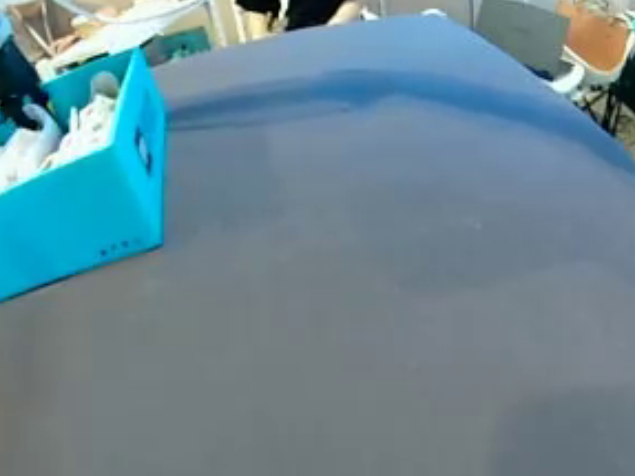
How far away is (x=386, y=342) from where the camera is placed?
1.243 ft

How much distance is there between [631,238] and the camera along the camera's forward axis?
44.6 centimetres

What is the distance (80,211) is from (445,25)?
2.897 ft

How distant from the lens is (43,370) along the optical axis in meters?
0.397

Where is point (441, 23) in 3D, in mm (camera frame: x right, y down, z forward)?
(291, -513, 989)

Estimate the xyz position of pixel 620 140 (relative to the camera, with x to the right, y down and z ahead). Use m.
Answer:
(1.554, -0.603, 2.033)

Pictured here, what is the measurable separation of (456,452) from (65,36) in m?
2.212

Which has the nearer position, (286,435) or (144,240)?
(286,435)

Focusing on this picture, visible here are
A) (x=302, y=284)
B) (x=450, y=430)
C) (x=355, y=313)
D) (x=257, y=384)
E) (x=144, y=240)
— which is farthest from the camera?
(x=144, y=240)

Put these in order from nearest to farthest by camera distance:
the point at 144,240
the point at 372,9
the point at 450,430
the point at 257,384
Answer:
the point at 450,430, the point at 257,384, the point at 144,240, the point at 372,9

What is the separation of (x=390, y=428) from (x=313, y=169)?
34.2 centimetres

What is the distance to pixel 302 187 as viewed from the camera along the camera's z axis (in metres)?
0.550

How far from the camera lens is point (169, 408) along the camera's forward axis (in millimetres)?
352

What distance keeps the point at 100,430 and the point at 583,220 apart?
1.754ft

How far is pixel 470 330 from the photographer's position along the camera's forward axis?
0.378 m

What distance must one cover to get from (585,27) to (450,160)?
152.7 centimetres

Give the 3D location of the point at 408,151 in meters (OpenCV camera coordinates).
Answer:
(0.115, -0.113, 0.585)

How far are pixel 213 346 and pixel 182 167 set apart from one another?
0.314 metres

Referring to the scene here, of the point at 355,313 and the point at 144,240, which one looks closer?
the point at 355,313

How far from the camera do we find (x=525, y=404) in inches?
12.71

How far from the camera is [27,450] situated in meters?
0.331

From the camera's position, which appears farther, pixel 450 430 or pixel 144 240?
pixel 144 240

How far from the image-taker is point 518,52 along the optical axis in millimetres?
1506
